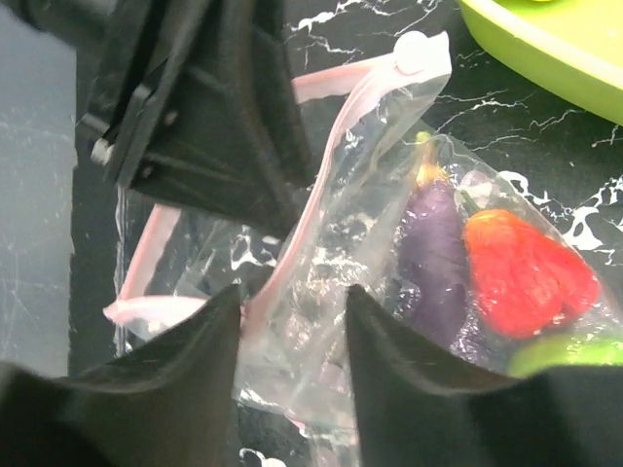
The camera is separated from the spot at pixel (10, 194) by 40 centimetres.
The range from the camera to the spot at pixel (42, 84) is 41 centimetres.
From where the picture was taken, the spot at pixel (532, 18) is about 30 centimetres away.
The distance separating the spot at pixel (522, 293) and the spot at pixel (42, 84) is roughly 46 centimetres.
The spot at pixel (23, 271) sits 38 centimetres from the camera.
